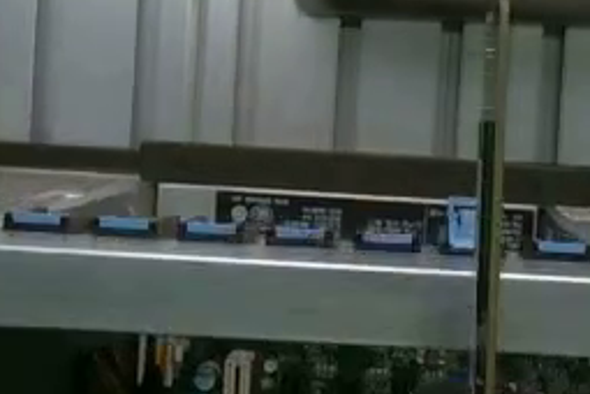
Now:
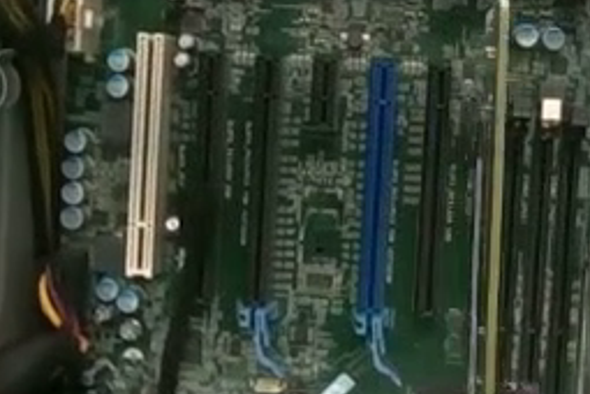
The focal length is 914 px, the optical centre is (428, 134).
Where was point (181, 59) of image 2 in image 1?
[266, 382]
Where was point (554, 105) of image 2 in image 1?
out of view
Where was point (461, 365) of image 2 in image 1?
out of view
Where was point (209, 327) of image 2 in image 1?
out of view
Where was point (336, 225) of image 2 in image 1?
out of view
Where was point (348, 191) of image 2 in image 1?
out of view
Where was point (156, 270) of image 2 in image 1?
out of view
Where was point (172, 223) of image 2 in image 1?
out of view
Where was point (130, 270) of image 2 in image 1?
out of view
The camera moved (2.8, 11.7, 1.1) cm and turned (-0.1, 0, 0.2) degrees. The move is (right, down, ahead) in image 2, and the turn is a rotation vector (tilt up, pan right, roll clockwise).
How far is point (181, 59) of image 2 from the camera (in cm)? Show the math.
In image 1: (266, 382)
Lens distortion: small
With the camera's turn undone = (266, 382) rotated by (0.1, 0, -0.2) degrees = (267, 381)
Shift in y = 381 - 59 = 322 px
Pixels from centre = 381 - 134 = 247 px
Depth = (focal length * move down - pixels from centre * move ahead) / shift = (914 * 11.7 - 247 * 1.1) / 322 = (10693.8 - 271.7) / 322 = 10422.1 / 322 = 32.4 cm
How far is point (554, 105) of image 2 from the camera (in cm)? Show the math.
In image 1: out of view, so can't triangulate
Depth by eye ≈ 31.5 cm
